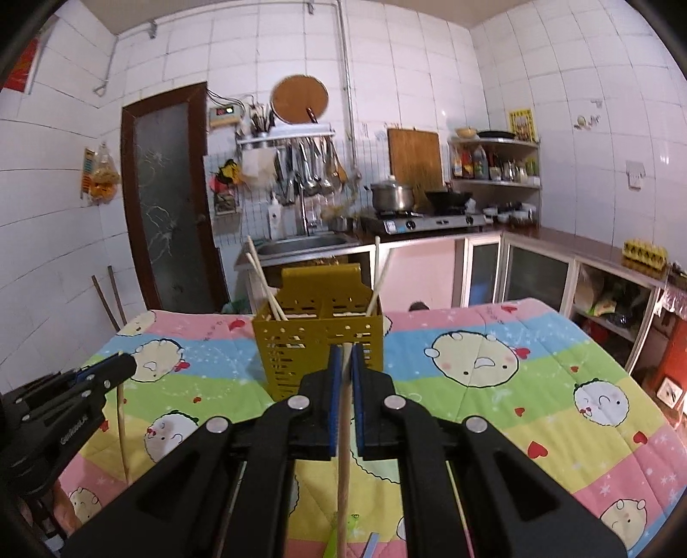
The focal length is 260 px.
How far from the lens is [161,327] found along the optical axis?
52.0 centimetres

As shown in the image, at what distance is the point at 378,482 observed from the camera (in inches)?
8.09

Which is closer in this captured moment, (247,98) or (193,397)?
(193,397)

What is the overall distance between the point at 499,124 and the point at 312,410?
8.293 ft

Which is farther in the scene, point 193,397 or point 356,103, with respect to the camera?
point 356,103

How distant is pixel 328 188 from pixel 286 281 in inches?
51.83

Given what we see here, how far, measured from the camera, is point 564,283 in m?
1.029

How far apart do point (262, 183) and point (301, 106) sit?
22.67 inches

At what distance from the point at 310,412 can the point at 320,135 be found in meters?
1.672

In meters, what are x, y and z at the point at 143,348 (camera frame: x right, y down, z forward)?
(-0.431, 0.142, 0.432)

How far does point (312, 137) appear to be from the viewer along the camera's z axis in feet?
4.767

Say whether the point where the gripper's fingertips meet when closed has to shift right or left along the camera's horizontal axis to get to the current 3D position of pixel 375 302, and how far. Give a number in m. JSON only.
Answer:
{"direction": "right", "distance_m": 0.039}

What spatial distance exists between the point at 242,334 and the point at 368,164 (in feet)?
4.894

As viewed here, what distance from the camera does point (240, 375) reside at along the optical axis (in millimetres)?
376

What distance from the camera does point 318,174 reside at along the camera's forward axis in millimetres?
1514

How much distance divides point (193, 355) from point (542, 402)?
571 mm

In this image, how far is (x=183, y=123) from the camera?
1223 mm

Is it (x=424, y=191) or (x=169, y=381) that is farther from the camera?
(x=424, y=191)

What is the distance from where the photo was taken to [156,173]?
1.271m

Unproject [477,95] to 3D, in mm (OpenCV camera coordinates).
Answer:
(1180, -1662, 1698)

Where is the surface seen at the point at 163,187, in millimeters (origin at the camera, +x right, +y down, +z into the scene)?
(-1150, -600, 1317)

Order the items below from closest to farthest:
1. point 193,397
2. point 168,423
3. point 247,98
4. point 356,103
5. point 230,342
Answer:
point 168,423, point 193,397, point 230,342, point 247,98, point 356,103

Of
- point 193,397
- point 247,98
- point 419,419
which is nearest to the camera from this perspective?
point 419,419

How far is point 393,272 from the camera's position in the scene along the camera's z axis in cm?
134.6

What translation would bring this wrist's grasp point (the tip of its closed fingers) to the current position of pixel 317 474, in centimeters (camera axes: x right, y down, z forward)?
(-2.9, 16.2, 8.9)

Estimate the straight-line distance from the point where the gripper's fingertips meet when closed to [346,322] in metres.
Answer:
0.155

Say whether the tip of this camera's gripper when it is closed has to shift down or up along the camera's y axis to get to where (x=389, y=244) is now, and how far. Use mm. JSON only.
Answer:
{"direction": "up", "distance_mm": 210}
